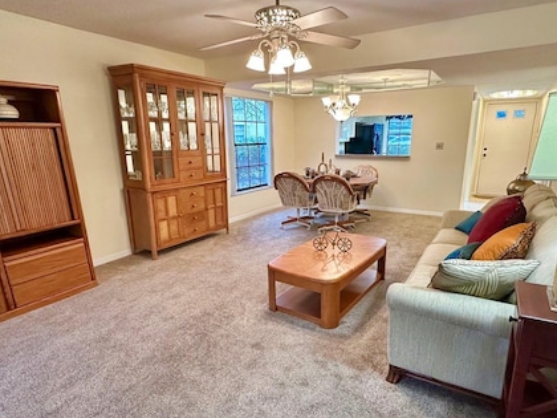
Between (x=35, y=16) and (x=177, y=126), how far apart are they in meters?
1.47

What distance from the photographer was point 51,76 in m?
3.35

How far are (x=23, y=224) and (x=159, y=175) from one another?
1452 millimetres

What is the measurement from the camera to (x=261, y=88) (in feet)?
18.9

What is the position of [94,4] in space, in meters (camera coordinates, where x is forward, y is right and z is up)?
(2.86, -1.43, 1.59)

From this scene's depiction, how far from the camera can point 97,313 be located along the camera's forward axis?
2.72 metres

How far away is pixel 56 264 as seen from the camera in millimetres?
2958

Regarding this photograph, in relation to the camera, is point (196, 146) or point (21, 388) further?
point (196, 146)

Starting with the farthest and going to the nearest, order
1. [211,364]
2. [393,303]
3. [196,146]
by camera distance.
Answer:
[196,146]
[211,364]
[393,303]

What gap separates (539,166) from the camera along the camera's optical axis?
3.37 feet

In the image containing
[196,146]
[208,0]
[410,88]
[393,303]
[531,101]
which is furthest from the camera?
[531,101]

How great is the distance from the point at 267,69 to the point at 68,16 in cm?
178

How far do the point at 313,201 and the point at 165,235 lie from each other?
2160 millimetres

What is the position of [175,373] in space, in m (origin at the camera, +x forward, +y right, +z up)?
(1.98, -0.60, -0.98)

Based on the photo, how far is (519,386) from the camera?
43.0 inches

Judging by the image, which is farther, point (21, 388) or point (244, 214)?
point (244, 214)

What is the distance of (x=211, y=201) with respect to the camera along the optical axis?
15.0ft

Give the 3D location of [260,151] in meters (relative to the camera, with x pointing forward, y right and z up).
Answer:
(6.36, -0.31, 1.02)

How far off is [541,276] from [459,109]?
471 cm

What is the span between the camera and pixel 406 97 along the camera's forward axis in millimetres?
5780

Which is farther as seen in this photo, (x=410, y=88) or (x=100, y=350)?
(x=410, y=88)

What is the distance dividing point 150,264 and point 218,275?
87 centimetres

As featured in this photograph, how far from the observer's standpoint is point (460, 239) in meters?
2.98
